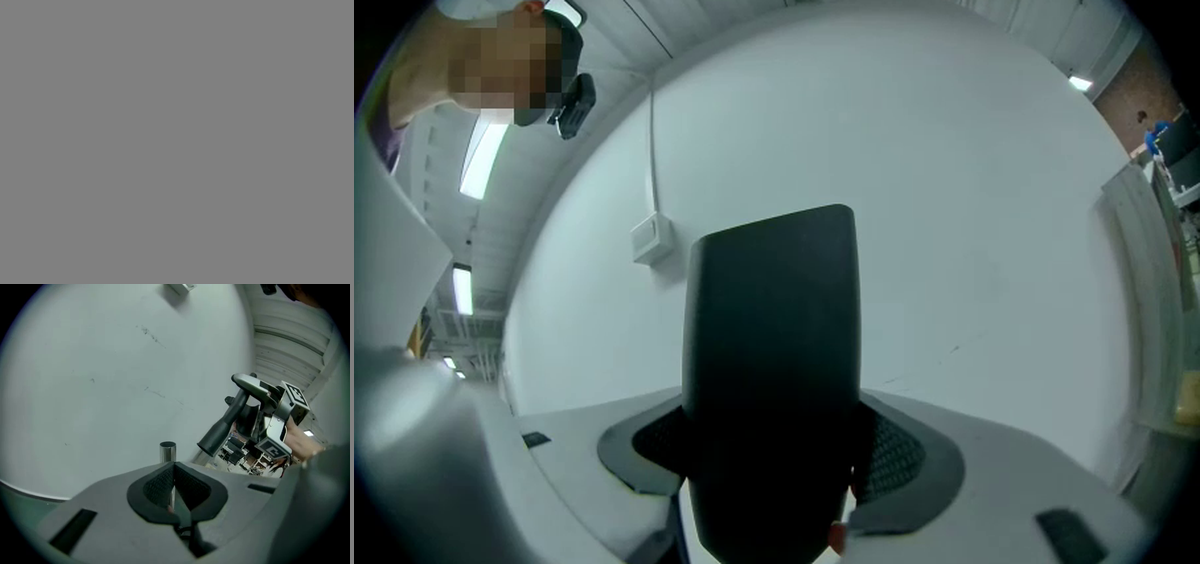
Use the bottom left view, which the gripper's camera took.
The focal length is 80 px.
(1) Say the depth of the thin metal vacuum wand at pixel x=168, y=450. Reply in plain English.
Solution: In this image, the depth of the thin metal vacuum wand at pixel x=168, y=450 is roughly 5.4 in.
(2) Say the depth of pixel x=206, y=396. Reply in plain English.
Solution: In this image, the depth of pixel x=206, y=396 is roughly 19.7 in.
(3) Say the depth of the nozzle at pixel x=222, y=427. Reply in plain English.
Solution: In this image, the depth of the nozzle at pixel x=222, y=427 is roughly 5.4 in.
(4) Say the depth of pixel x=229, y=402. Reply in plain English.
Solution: In this image, the depth of pixel x=229, y=402 is roughly 7.8 in.
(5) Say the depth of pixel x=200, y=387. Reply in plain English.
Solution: In this image, the depth of pixel x=200, y=387 is roughly 16.6 in.
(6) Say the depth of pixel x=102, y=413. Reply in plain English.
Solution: In this image, the depth of pixel x=102, y=413 is roughly 8.1 in.
